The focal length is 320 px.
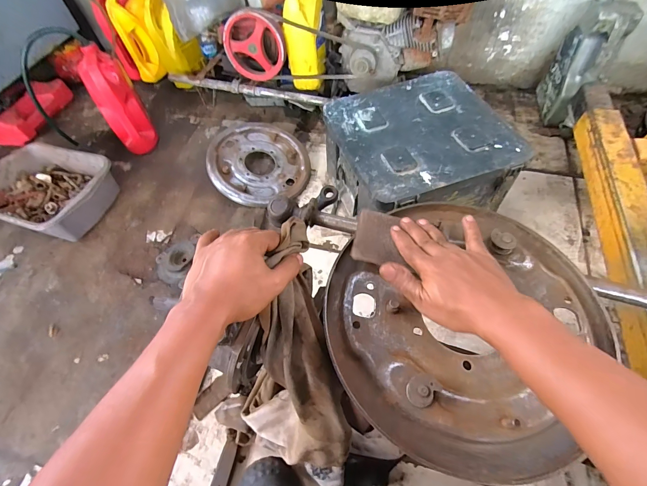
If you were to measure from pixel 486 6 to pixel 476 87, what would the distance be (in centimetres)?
25.0

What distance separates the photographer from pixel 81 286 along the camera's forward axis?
79.2 cm

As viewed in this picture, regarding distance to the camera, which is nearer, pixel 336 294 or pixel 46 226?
pixel 336 294

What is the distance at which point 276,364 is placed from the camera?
381 millimetres

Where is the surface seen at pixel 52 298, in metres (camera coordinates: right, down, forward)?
(-0.670, 0.137, 0.777)

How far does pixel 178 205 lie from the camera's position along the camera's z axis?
922 millimetres

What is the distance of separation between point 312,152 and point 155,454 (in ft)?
3.059

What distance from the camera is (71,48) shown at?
106.5 cm

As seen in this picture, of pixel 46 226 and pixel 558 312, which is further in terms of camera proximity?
pixel 46 226

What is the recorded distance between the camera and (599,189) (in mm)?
728

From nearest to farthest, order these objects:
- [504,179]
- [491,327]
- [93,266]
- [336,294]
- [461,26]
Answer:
[491,327] < [336,294] < [504,179] < [93,266] < [461,26]

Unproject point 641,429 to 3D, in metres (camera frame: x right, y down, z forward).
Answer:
(0.201, 0.118, 0.206)

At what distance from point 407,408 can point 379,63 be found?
2.938ft

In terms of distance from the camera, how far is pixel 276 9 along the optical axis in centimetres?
96.8

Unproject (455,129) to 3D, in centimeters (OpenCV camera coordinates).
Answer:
(29.9, -25.8, 73.5)

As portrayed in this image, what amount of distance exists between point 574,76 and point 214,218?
3.473ft

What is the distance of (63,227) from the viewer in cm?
78.4

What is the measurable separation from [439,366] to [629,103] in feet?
4.120

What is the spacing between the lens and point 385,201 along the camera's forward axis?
0.644 meters

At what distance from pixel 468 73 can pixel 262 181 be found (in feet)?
2.661

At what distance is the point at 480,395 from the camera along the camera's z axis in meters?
0.316

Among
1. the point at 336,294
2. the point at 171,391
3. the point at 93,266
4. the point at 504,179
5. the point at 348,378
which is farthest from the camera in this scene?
the point at 93,266

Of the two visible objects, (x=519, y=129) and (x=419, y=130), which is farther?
(x=519, y=129)
